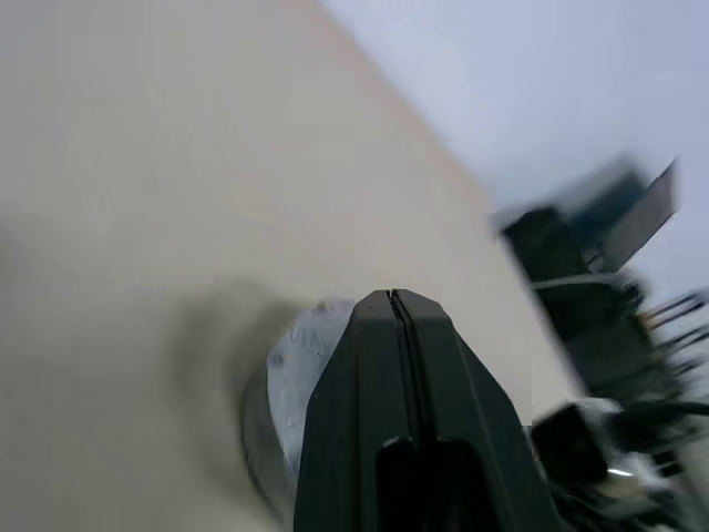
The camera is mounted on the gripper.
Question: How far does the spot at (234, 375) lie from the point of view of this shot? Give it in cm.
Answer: approx. 16.9 cm

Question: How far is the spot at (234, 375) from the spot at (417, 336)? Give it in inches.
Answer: approx. 4.6 in

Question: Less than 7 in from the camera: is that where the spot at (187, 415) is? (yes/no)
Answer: yes

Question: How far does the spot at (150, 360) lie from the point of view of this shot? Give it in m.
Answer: approx. 0.144 m

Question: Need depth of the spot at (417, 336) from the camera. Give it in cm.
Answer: approx. 7.2 cm

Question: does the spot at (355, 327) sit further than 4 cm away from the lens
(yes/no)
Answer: yes

